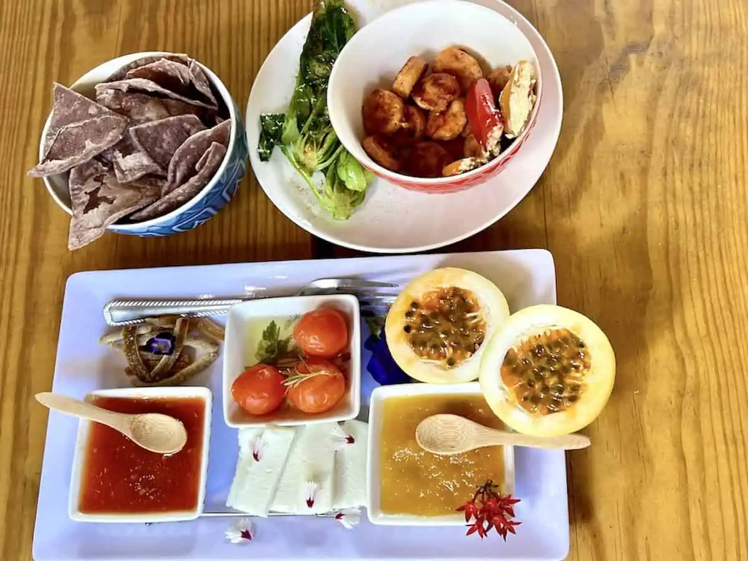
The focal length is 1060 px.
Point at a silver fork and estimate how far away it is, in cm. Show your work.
Position in the image: (209, 307)
Edge pixels: (105, 311), (397, 289)
Size in pixels = sqrt((397 - 105)^2 + (311 - 289)^2) = 293 px
True size: about 18.9 cm
Distance from the camera = focal length * true size / size in pixels = 1060 * 18.9 / 293 = 68.4 cm
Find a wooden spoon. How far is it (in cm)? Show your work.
Position in the image: (482, 437)
Edge pixels: (416, 432), (589, 442)
Size in pixels = sqrt((589 - 416)^2 + (442 - 432)^2) = 173 px
True size: about 10.3 cm
Distance from the camera = focal length * true size / size in pixels = 1060 * 10.3 / 173 = 63.1 cm
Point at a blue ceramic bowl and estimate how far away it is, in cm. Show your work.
Position in the image: (194, 204)
Edge pixels: (48, 119), (235, 191)
Size in pixels = sqrt((235 - 48)^2 + (191 - 119)^2) = 200 px
True size: about 12.4 cm
Distance from the camera = focal length * true size / size in pixels = 1060 * 12.4 / 200 = 65.7 cm
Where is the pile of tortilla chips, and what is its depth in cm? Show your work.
Position in the image: (134, 143)
Edge pixels: (70, 191), (210, 89)
Size in pixels = sqrt((210 - 70)^2 + (191 - 89)^2) = 173 px
True size: about 10.5 cm
Distance from the camera = focal length * true size / size in pixels = 1060 * 10.5 / 173 = 64.3 cm
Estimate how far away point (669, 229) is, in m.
0.666
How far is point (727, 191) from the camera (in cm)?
66.6
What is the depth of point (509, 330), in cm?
61.3
